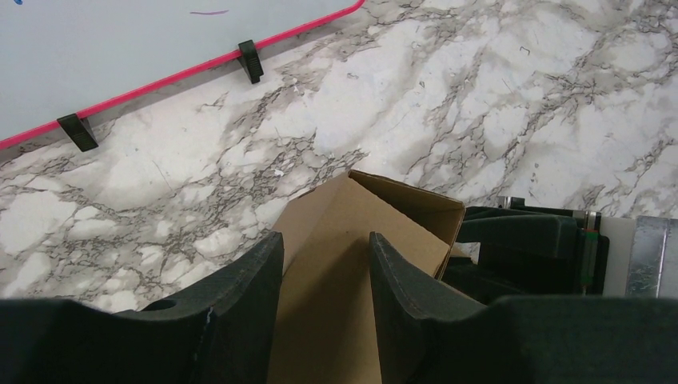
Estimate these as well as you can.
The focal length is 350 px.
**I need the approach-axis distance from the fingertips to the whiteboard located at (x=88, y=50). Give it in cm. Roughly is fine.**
16 cm.

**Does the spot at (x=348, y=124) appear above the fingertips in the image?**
Yes.

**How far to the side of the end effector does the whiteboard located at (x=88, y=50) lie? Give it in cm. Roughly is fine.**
Left 18 cm.

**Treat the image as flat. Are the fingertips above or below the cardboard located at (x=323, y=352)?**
Above.

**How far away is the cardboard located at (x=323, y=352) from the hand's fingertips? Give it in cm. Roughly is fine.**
5 cm.

